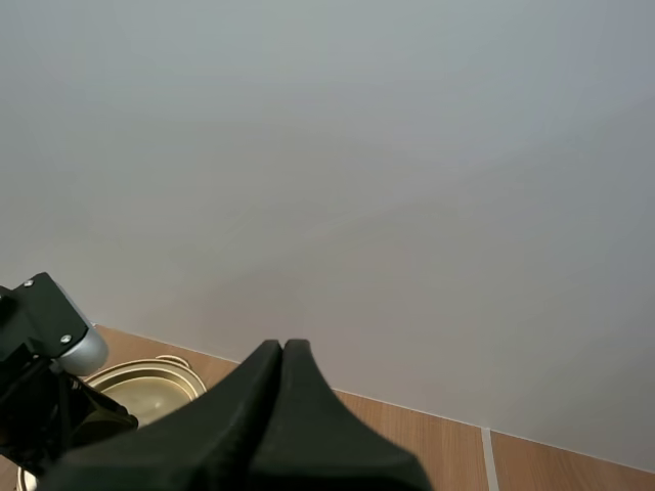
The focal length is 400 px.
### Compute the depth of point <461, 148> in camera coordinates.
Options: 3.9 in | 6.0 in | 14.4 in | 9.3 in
14.4 in

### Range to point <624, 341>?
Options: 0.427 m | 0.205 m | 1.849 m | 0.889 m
0.427 m

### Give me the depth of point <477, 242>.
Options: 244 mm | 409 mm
409 mm

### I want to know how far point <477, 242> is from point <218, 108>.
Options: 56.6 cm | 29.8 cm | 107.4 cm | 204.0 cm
29.8 cm

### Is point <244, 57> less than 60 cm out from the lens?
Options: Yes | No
Yes

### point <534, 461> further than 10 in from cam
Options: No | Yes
Yes

